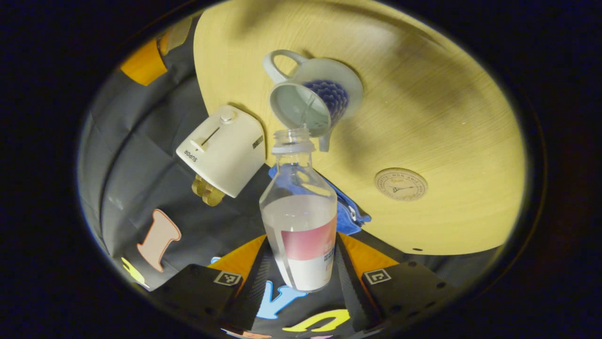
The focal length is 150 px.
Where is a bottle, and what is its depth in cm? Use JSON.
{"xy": [297, 200], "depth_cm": 9.3}
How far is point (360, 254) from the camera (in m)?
0.088
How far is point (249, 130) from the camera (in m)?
0.290
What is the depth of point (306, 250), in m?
0.093
